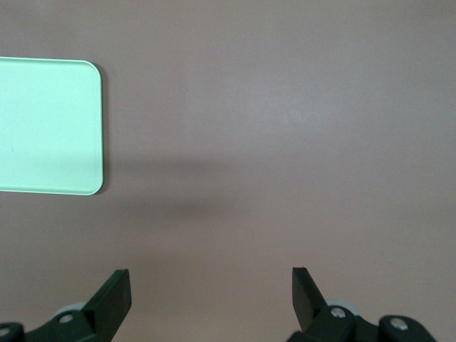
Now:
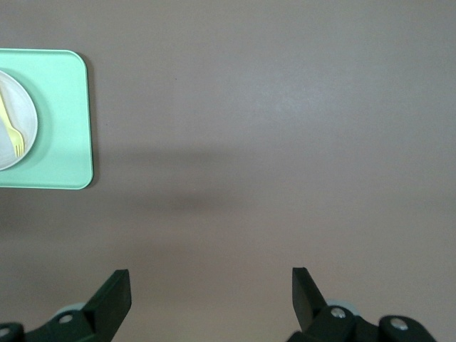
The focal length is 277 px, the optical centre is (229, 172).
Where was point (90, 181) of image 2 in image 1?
[100, 187]
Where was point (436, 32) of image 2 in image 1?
[437, 50]
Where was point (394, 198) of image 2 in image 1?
[397, 209]
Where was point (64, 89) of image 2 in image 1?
[78, 98]
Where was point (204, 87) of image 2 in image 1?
[214, 98]
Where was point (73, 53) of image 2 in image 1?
[89, 63]
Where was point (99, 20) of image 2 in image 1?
[115, 33]
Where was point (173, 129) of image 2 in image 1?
[183, 138]
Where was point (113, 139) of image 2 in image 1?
[124, 146]
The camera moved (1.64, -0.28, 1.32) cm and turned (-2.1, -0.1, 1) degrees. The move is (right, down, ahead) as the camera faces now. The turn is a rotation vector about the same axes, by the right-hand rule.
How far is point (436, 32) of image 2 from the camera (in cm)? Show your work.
Match in image 1: (437, 50)
Lens distortion: small
With the camera's turn undone = (437, 50) rotated by (2.1, 0.1, -1) degrees = (439, 34)
Parallax in x = 439 - 436 = 3 px, too small to triangulate
Depth by eye: about 48.8 cm
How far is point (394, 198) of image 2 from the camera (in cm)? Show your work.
Match in image 1: (397, 209)
Lens distortion: small
With the camera's turn undone = (397, 209) rotated by (2.1, 0.1, -1) degrees = (398, 196)
Parallax in x = 398 - 394 = 4 px, too small to triangulate
Depth by eye: about 54.4 cm
